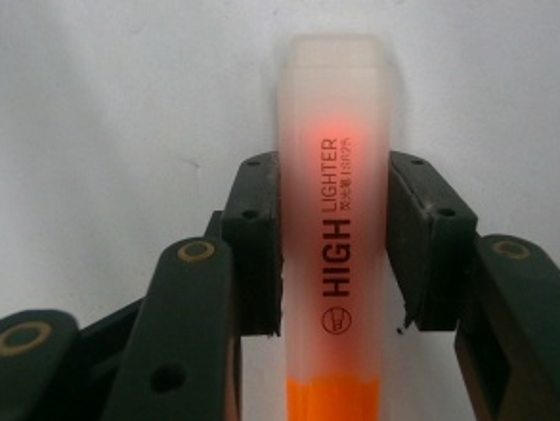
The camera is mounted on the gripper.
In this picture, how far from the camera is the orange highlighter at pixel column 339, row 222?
3.4 inches
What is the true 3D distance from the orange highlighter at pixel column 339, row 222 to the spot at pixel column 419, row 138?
1.3 inches
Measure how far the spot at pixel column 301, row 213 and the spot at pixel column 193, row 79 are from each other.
1.8 inches
